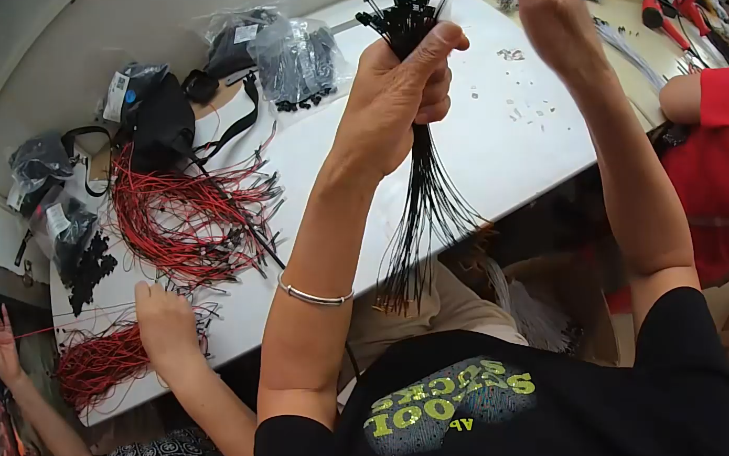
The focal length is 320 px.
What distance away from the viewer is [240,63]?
0.554 meters

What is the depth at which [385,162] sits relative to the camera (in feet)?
0.726

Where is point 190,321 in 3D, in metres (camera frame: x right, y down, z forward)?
(-0.207, 0.103, 0.326)

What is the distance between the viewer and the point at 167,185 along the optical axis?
45.0 centimetres

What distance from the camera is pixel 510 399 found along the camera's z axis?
0.212 metres

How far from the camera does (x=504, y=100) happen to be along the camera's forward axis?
0.438 meters

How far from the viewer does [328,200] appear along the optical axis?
0.723ft

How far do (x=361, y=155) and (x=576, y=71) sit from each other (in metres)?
0.148

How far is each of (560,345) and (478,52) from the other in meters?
0.930

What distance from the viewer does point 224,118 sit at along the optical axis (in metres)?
0.523

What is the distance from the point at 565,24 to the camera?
0.425 ft

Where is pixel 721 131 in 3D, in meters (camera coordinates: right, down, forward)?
(0.594, -0.181, 0.271)

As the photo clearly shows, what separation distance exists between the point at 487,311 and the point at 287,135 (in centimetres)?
46.0

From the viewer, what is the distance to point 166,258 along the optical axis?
43.8cm

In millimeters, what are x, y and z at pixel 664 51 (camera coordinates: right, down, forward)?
(835, -545, 518)
